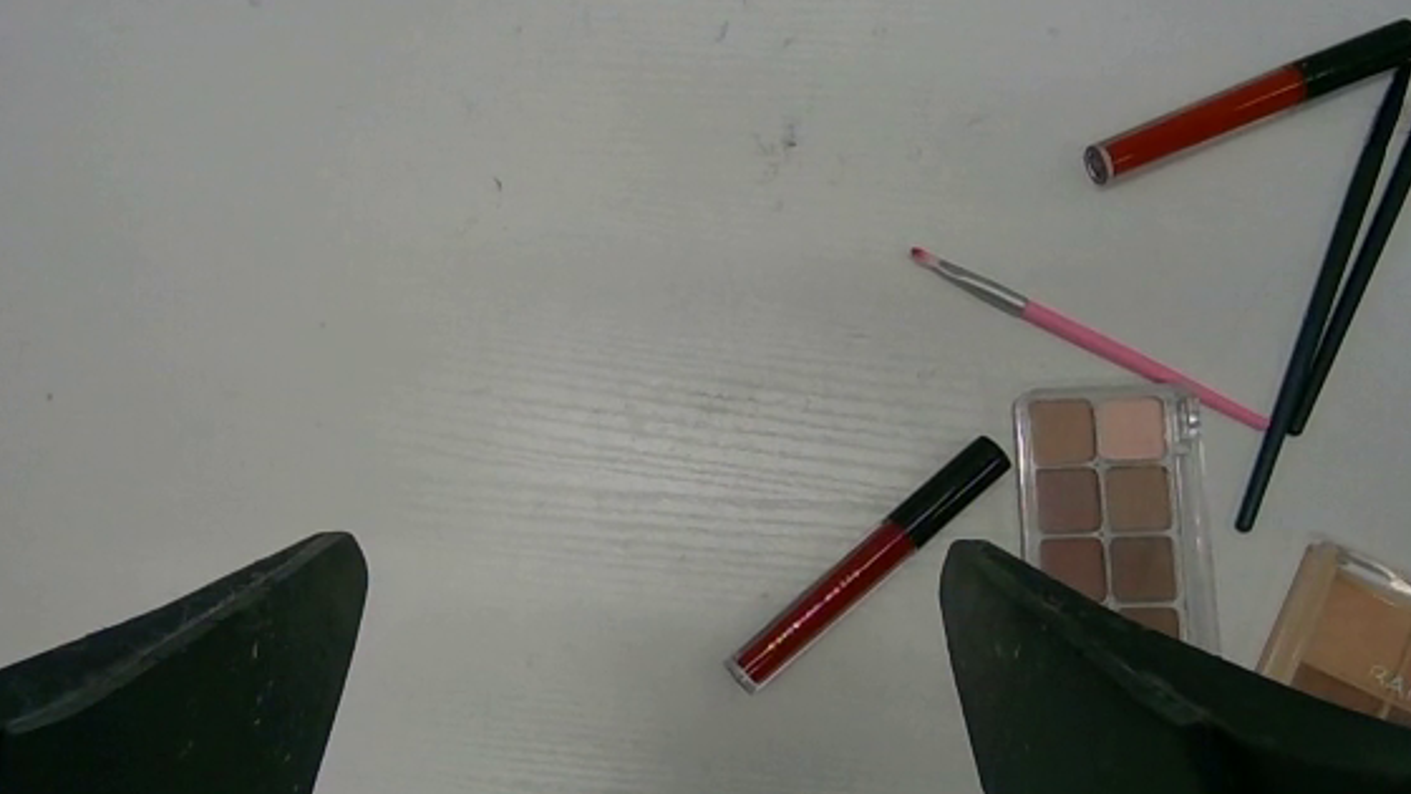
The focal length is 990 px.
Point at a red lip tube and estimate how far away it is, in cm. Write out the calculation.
Pixel: (981, 465)
Opposite edges: (736, 679), (999, 447)
Apparent size = sqrt((999 - 736)^2 + (679 - 447)^2) = 351 px
Physical size ≈ 10.3 cm
Distance from the camera = focal length * physical size / apparent size = 990 * 10.3 / 351 = 29.1 cm
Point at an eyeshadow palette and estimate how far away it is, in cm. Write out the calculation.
Pixel: (1109, 454)
Opposite edges: (1024, 527), (1205, 514)
Apparent size = sqrt((1205 - 1024)^2 + (527 - 514)^2) = 181 px
Physical size ≈ 5.4 cm
Distance from the camera = focal length * physical size / apparent size = 990 * 5.4 / 181 = 29.5 cm
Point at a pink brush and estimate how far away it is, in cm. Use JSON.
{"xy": [976, 283], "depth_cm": 30.4}
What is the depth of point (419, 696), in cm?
30.4
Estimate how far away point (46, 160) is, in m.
0.337
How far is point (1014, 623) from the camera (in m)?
0.118
